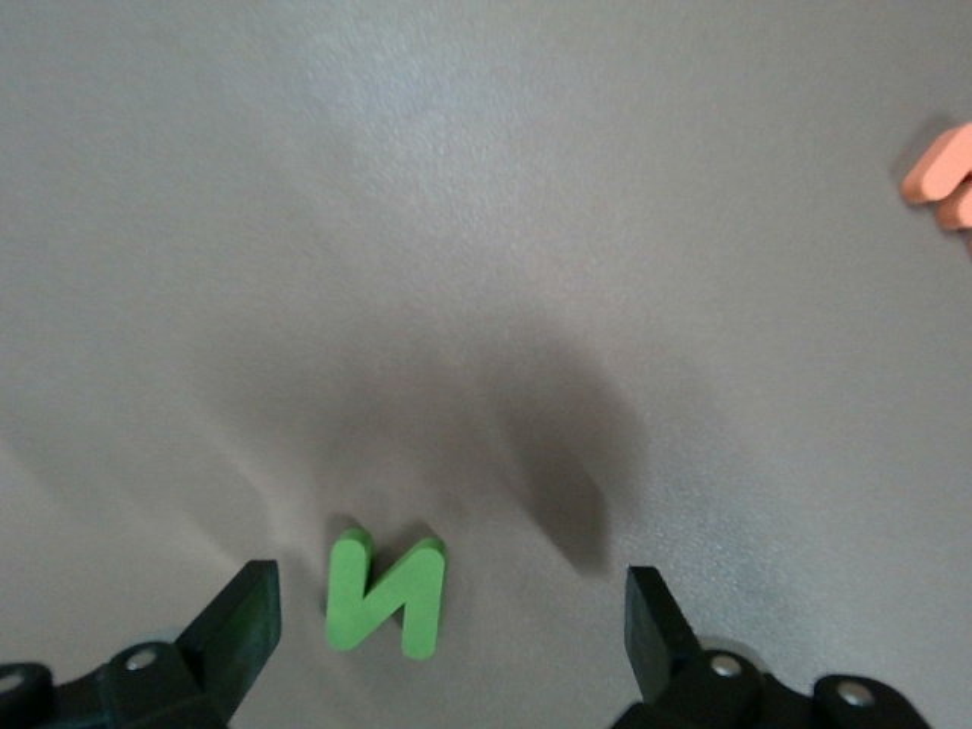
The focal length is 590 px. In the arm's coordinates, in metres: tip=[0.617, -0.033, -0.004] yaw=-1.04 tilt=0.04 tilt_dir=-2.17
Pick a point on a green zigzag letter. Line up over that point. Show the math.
Green zigzag letter: at (410, 585)
Spot straight below the gripper: (454, 589)
Gap right in the picture ≈ -0.011 m
Gap up in the picture ≈ 0.005 m
Picture right, in the arm's axes = (cos(yaw), sin(yaw)) = (cos(-1.04), sin(-1.04)) = (0.506, -0.862)
Picture up, in the arm's axes = (-sin(yaw), cos(yaw)) = (0.862, 0.506)
Move = gap right × picture right + gap up × picture up = -0.011 × (0.506, -0.862) + 0.005 × (0.862, 0.506) = (-0.001, 0.012) m
Goal = tip + move = (0.617, -0.033) + (-0.001, 0.012) = (0.616, -0.021) m
Length of the move = √((-0.001)² + 0.012²) = 0.012 m
Already lined up (within 0.02 m)? 0.012 < 0.02, so yes
